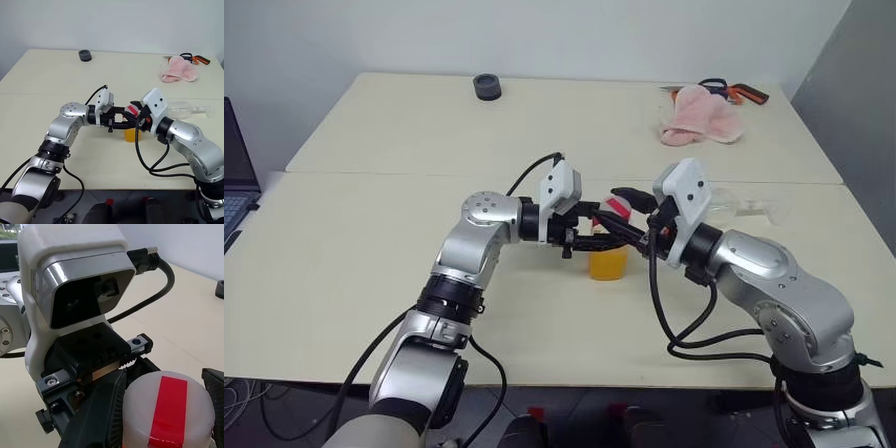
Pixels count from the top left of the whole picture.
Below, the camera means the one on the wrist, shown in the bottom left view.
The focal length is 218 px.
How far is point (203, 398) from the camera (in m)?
0.086
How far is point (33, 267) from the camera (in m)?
0.086
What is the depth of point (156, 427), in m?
0.075
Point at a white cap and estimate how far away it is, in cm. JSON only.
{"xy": [167, 407], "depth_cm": 8.1}
